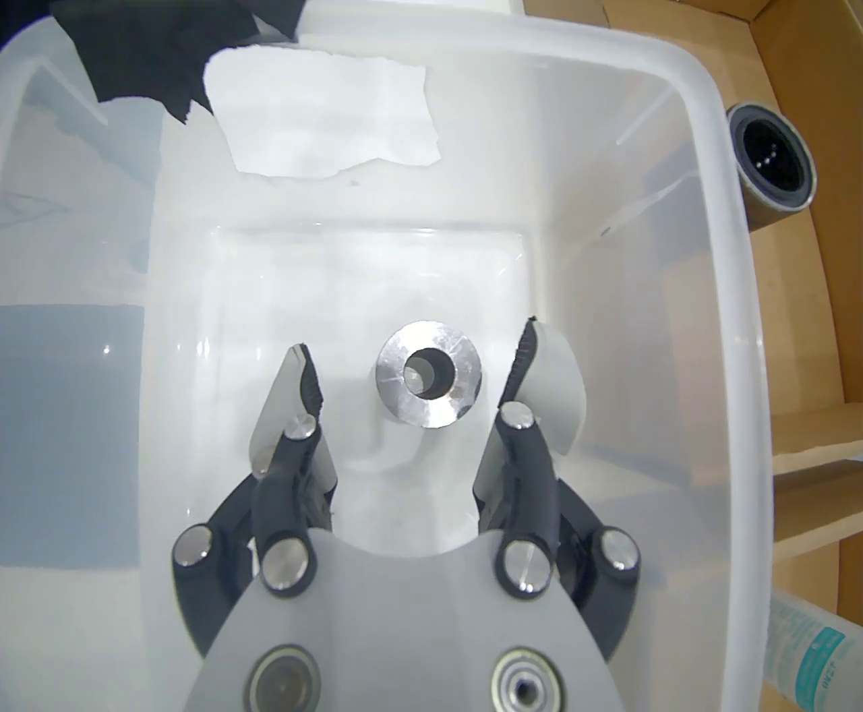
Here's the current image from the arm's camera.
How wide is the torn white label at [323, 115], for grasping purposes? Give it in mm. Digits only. 70
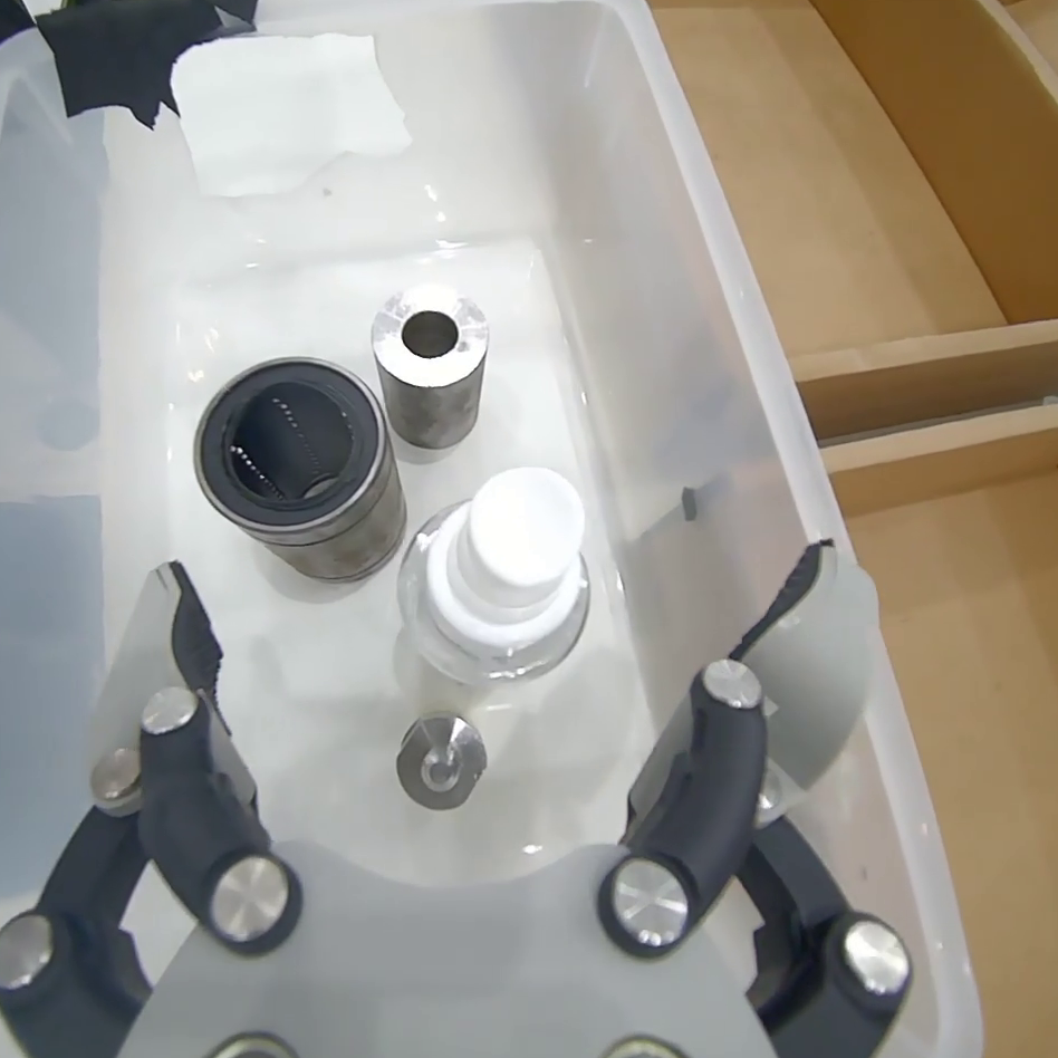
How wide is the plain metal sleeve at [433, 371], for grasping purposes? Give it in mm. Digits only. 35
